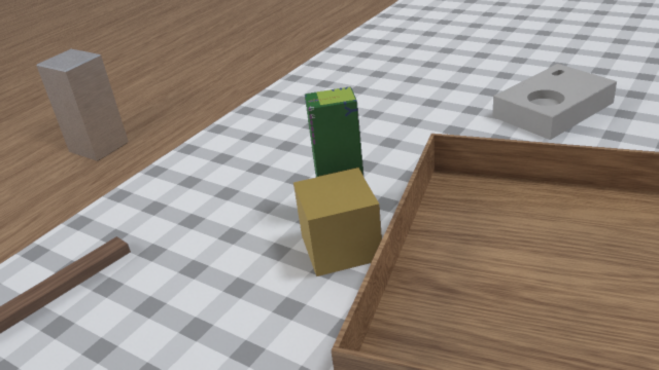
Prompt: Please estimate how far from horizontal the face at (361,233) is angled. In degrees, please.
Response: 90

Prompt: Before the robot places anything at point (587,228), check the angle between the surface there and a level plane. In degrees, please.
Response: 0

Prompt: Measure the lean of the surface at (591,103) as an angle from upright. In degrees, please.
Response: 0

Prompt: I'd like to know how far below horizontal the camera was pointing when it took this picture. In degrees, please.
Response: 33

